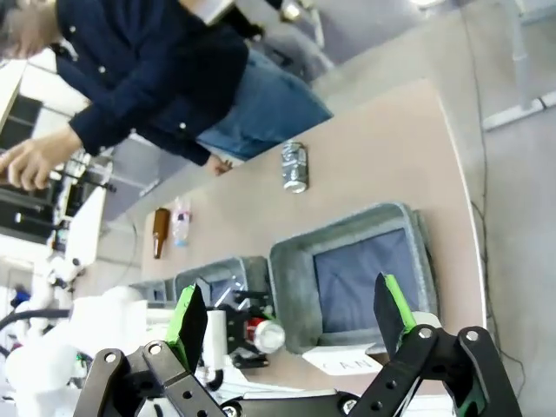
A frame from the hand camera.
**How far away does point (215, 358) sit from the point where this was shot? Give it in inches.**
Somewhere near 14.2 in.

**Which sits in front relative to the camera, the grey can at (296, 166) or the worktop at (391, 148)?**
The worktop.

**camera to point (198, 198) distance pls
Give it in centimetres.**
Its depth is about 104.3 cm.

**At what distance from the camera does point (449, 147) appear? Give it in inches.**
About 20.2 in from the camera.

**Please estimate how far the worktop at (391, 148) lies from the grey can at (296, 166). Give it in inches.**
Looks like 8.6 in.

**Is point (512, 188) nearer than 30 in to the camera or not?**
nope

